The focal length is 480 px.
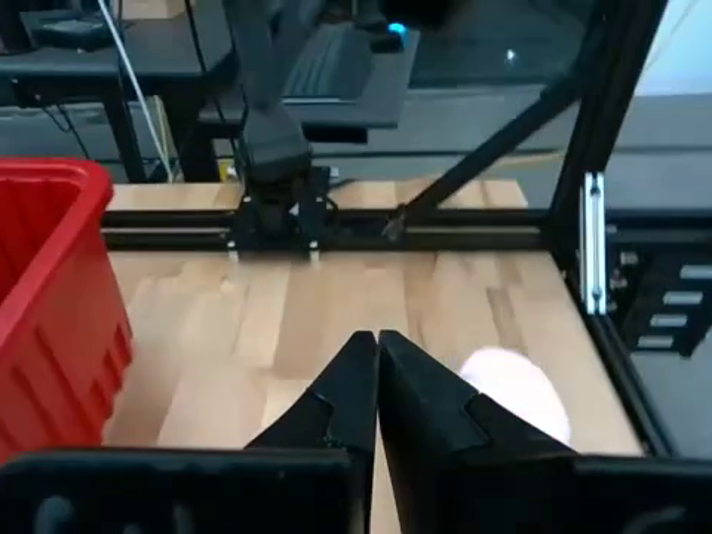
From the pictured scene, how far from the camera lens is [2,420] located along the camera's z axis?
0.255 m

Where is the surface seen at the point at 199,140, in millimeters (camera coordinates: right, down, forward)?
(-305, -246, 911)

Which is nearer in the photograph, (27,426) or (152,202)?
(27,426)

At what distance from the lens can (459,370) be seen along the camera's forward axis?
0.492 m

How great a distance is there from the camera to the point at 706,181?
227.1 centimetres

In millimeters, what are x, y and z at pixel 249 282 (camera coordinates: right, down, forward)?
(-134, 20, 594)

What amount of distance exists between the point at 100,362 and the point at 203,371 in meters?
0.108

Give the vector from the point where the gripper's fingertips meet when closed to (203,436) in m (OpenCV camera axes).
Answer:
(-0.141, 0.136, 0.318)

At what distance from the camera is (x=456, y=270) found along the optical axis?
61.6 centimetres

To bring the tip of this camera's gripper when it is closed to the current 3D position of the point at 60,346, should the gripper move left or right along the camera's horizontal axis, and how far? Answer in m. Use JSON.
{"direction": "left", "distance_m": 0.213}

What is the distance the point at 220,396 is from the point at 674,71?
3399mm

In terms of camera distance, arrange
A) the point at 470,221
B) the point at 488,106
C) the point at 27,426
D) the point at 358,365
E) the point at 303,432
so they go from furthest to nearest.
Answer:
1. the point at 488,106
2. the point at 470,221
3. the point at 27,426
4. the point at 358,365
5. the point at 303,432

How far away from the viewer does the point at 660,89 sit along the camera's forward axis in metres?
2.986

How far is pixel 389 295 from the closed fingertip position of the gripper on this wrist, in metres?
0.471

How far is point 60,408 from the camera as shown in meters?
0.331

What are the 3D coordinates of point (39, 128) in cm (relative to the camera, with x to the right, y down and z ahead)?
(-219.6, -96.3, 315.0)

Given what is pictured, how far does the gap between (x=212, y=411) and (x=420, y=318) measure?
0.808 ft

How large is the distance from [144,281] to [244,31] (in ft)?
1.056

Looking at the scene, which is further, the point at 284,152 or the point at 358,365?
the point at 284,152

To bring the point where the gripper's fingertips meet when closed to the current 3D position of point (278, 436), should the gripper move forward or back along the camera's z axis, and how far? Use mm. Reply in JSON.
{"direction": "back", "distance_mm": 49}

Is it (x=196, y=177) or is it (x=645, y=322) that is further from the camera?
(x=196, y=177)

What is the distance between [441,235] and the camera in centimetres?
64.9

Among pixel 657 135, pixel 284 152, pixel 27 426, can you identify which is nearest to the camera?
pixel 27 426

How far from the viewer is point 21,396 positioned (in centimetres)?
27.5

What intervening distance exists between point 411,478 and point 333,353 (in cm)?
44.0

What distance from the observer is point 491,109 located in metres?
3.261

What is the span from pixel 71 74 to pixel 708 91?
3430mm
